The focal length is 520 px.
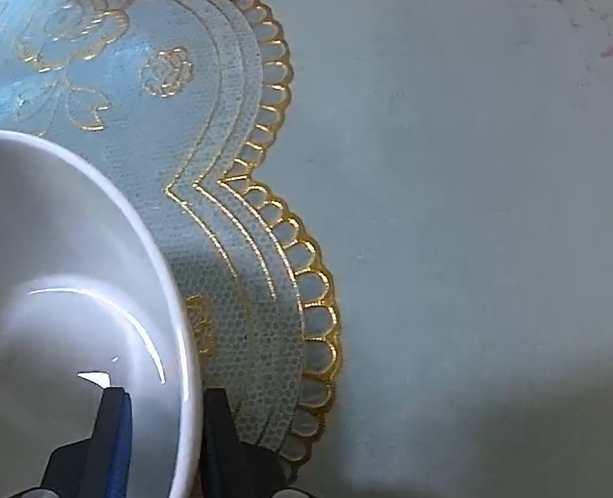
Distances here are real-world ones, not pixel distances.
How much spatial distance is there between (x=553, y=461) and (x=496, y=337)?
0.043 m

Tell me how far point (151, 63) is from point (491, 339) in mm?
157

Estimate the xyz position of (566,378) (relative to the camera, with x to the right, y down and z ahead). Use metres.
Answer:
(0.084, 0.038, 0.143)

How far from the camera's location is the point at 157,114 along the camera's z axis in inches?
6.97

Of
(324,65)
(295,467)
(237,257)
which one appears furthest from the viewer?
(324,65)

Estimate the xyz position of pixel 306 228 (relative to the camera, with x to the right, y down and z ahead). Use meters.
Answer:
(0.000, -0.006, 0.161)

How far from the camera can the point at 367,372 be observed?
146 mm

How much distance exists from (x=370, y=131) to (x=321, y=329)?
0.068 meters

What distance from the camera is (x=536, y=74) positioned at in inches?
6.91

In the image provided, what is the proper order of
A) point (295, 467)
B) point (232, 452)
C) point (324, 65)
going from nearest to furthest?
point (232, 452) < point (295, 467) < point (324, 65)

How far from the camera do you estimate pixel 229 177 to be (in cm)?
16.8

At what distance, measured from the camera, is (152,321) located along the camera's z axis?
0.132m

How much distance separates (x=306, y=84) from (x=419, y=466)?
0.427 ft

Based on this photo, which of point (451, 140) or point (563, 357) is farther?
point (451, 140)

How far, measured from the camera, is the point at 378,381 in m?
0.145

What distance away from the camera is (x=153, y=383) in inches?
5.03

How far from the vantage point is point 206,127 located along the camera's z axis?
6.86 inches

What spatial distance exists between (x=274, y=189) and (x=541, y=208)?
9.1 cm

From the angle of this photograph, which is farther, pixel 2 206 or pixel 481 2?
pixel 481 2

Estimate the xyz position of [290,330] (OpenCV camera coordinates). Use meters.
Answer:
(-0.005, 0.024, 0.151)

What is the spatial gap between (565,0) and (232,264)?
7.23 inches

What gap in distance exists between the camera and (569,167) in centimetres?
16.4

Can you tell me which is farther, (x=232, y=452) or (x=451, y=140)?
(x=451, y=140)
